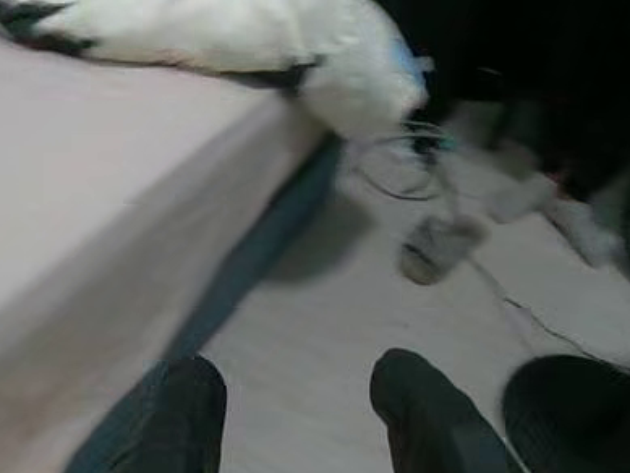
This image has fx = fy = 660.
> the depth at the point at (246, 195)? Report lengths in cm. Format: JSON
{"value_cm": 89.0}
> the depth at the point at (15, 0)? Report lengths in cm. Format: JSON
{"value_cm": 86.8}
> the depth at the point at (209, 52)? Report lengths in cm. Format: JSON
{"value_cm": 88.9}
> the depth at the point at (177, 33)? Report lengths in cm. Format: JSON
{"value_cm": 87.4}
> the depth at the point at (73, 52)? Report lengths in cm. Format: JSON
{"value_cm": 86.2}
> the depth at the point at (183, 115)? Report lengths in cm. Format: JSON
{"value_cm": 80.5}
